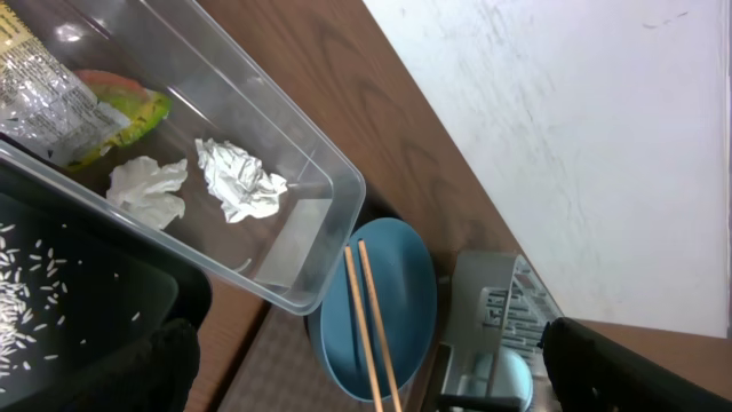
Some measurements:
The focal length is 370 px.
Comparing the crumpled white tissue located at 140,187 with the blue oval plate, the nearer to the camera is the crumpled white tissue.
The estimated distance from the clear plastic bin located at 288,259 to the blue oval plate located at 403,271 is 20.0 centimeters.
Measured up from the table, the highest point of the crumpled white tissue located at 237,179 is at 3.0 centimeters.
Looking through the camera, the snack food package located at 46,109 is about 22.4 centimeters away.
